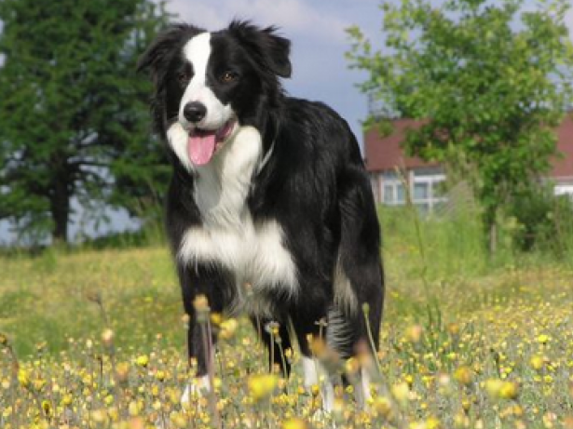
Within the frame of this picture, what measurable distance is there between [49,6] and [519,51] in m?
17.3

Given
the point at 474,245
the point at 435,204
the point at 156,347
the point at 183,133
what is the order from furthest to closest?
the point at 435,204
the point at 474,245
the point at 156,347
the point at 183,133

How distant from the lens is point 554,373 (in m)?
4.11

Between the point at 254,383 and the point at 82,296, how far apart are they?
33.6 feet

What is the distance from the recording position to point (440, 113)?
17.2m

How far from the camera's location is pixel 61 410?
3371mm

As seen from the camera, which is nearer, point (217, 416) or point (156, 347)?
point (217, 416)

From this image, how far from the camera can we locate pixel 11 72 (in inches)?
1153

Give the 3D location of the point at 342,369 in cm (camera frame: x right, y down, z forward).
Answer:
(17, 46, 289)

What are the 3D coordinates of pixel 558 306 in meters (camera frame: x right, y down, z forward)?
(2.19, 0.74, 7.89)

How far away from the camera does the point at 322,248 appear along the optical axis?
16.3 ft

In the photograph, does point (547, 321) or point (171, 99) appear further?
point (547, 321)

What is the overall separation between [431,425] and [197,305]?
577mm

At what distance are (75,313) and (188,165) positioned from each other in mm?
6083

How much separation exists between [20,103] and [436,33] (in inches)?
606

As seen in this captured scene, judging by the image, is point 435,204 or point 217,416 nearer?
point 217,416

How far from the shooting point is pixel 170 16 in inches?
1243

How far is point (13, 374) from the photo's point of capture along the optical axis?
102 inches

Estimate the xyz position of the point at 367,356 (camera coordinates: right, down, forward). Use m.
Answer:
(0.16, 0.29, 1.97)

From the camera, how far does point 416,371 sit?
4569 mm

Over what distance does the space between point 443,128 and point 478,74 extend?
1173 millimetres

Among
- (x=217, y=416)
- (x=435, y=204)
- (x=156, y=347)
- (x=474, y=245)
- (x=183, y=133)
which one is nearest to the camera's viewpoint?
(x=217, y=416)

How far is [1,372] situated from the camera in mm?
4315
